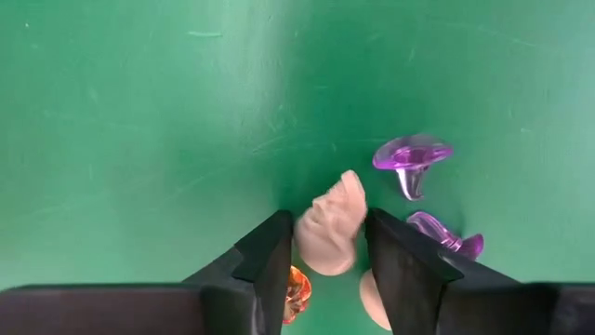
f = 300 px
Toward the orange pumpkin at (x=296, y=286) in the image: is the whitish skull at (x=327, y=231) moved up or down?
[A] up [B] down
B
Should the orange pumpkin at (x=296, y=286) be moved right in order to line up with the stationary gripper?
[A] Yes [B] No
A
